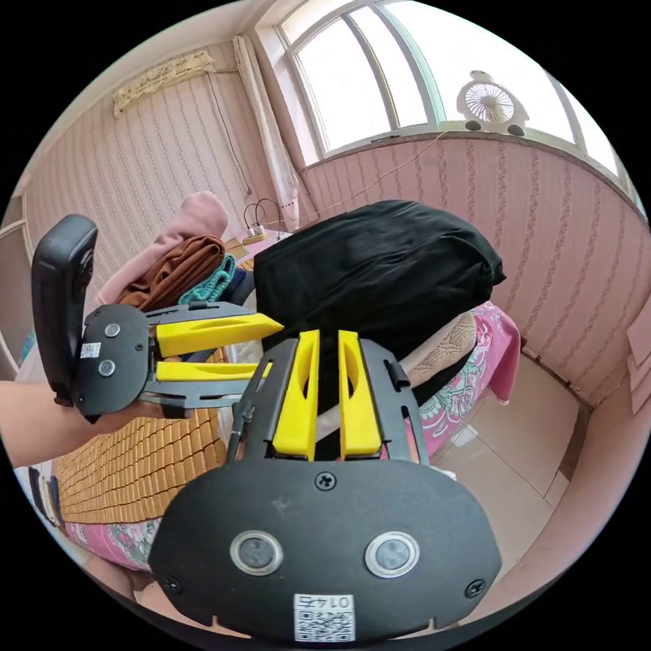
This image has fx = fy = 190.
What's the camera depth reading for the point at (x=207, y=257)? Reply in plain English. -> It's about 36.4 centimeters away.
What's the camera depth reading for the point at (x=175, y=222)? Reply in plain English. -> It's about 32.3 centimeters away.
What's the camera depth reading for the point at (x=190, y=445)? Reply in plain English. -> It's about 23.6 centimeters away.
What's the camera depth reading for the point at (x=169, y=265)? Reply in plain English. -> It's about 31.5 centimeters away.
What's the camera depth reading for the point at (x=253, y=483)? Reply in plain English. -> It's about 4.1 centimeters away.
